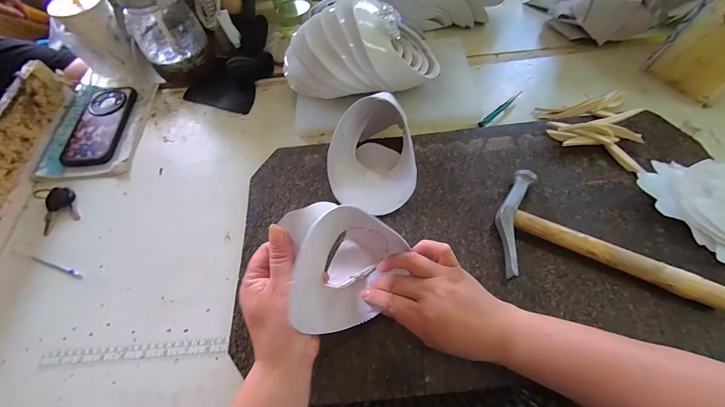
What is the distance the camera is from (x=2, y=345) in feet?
1.219

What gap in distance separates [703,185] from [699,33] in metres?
0.232

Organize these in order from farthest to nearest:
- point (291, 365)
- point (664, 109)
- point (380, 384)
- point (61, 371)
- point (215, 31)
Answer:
point (215, 31)
point (664, 109)
point (61, 371)
point (380, 384)
point (291, 365)

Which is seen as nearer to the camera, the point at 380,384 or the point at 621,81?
the point at 380,384

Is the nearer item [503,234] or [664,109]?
[503,234]

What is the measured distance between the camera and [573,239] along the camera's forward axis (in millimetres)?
355

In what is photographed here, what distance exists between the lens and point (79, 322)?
1.256 feet

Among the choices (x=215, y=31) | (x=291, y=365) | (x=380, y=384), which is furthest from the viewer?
(x=215, y=31)

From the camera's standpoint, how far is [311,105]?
0.503 meters

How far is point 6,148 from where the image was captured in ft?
1.471

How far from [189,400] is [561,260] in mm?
455

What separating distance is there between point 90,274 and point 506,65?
724mm

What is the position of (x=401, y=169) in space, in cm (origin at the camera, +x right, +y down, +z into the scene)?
(5.4, -4.8, 42.2)

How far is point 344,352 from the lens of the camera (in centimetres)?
33.4

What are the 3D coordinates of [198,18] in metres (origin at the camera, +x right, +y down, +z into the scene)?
(-0.296, -0.333, 0.553)

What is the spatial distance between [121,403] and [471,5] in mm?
780

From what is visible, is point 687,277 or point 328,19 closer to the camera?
point 687,277

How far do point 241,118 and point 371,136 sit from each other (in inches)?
9.24

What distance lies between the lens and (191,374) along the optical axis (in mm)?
349

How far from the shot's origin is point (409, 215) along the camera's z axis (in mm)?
409

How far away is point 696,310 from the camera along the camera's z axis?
0.330m

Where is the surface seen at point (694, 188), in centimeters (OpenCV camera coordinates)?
(40.1, -1.9, 37.0)

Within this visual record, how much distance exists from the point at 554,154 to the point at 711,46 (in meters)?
0.257
